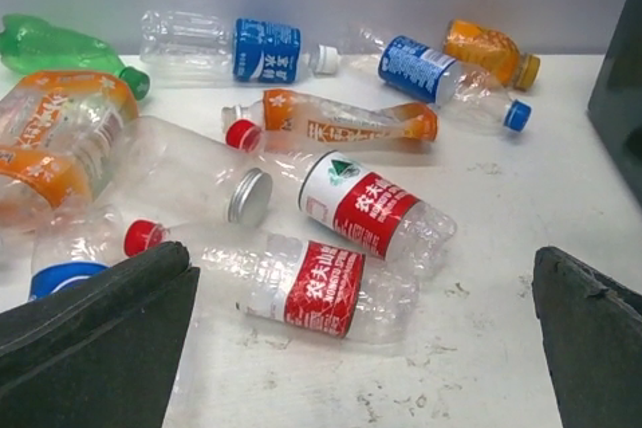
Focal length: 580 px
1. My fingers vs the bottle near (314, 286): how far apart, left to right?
About 4 cm to the left.
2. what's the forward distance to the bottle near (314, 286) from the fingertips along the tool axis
13 cm.
